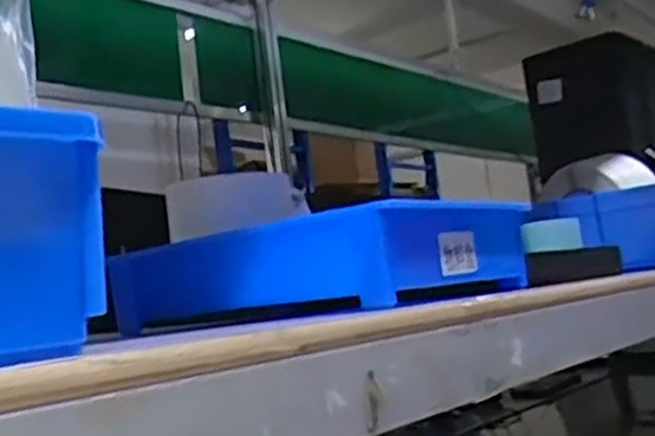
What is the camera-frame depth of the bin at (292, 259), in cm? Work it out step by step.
Edge pixels: (108, 292), (520, 231)
Real size across the view ≈ 34.1 cm
Apparent size = √((520 − 108)² + (292 − 231)²) = 416 px
Focal length ≈ 830 px
Distance from the camera = focal length × real size ÷ apparent size = 830 × 34.1 ÷ 416 = 68.0 cm
